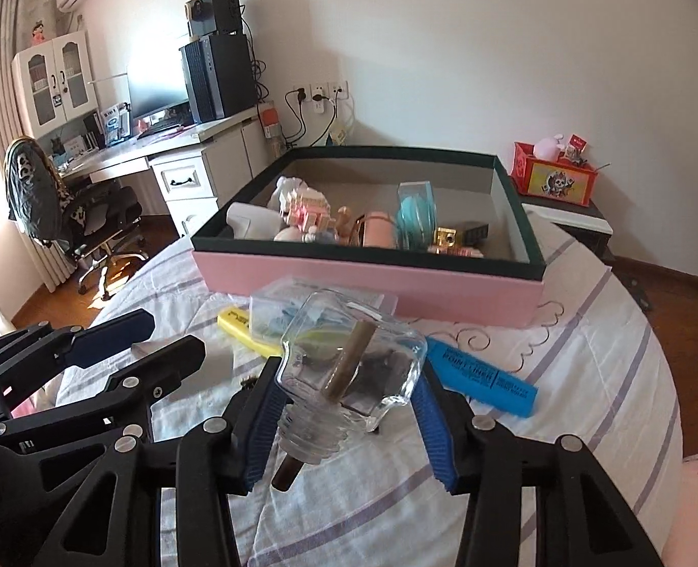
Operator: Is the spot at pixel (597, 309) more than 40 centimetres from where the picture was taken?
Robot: no
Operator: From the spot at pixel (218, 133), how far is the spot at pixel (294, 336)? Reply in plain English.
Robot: The distance from the spot at pixel (218, 133) to the spot at pixel (294, 336) is 117.2 centimetres.
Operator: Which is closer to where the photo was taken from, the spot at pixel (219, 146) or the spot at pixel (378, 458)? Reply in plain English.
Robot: Of the spot at pixel (378, 458) and the spot at pixel (219, 146), the one nearer the lens is the spot at pixel (378, 458).
